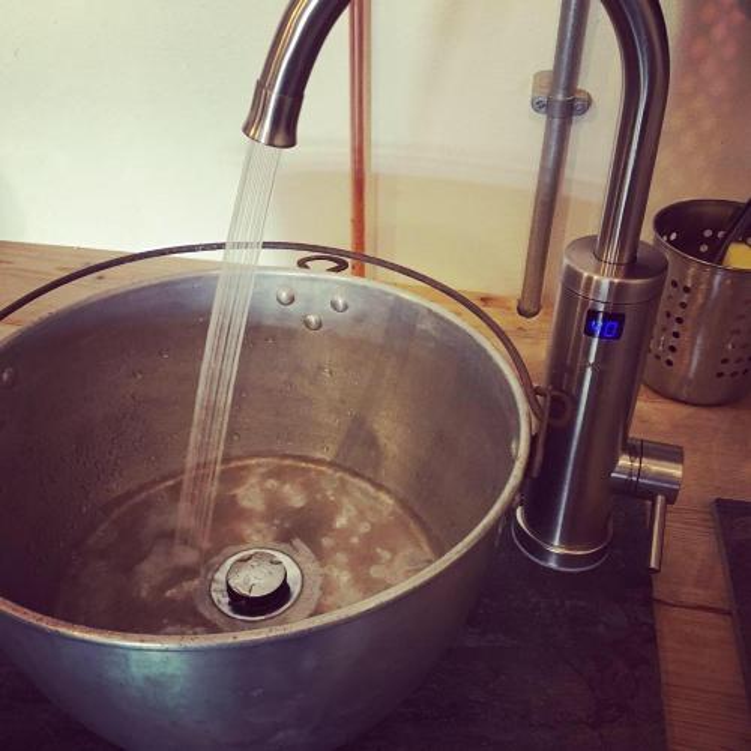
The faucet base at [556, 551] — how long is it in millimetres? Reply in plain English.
I'd say 63 millimeters.
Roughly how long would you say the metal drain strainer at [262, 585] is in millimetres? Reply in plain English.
About 81 millimeters, I think.
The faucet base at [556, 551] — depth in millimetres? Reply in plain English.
Roughly 891 millimeters from the viewpoint.
